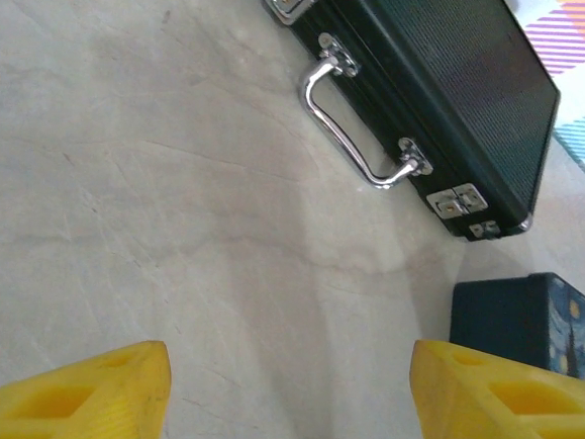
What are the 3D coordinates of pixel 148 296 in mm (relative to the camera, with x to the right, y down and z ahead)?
(-71, 38, 194)

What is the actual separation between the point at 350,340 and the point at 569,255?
38.8cm

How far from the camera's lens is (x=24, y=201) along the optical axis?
0.172 m

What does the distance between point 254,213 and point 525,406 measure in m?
0.183

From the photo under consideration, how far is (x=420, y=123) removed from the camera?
0.918 ft

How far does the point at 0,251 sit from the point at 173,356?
0.295 feet

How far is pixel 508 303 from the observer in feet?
0.965

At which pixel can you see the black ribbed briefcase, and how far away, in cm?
[444,80], 27.6 cm

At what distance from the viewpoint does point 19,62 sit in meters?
0.182

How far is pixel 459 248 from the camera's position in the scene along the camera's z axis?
1.174 ft

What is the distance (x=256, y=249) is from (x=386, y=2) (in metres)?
0.180

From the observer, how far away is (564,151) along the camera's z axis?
56.2cm

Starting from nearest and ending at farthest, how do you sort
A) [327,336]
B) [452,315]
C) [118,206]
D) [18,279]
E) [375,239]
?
[18,279]
[118,206]
[327,336]
[375,239]
[452,315]

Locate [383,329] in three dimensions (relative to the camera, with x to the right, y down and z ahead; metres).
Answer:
(0.064, 0.078, 0.283)

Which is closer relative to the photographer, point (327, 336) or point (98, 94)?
point (98, 94)

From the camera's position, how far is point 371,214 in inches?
11.80

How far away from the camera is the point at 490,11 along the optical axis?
13.68 inches

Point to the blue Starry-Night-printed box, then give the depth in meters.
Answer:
(534, 323), 0.274 meters

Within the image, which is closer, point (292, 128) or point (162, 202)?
point (162, 202)
